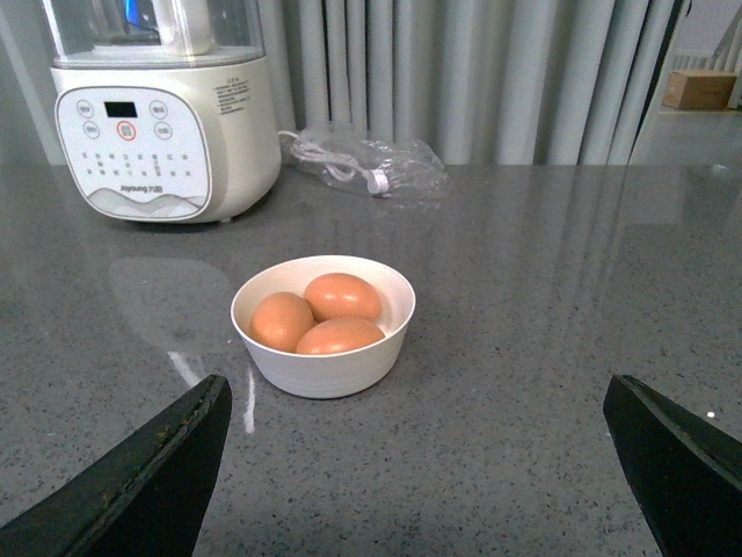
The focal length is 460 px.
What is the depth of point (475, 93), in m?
0.673
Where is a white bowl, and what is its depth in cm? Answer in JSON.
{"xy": [331, 376], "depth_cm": 26.2}
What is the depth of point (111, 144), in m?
0.440
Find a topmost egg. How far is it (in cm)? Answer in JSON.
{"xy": [336, 295], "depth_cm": 31.8}
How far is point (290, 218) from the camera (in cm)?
53.3
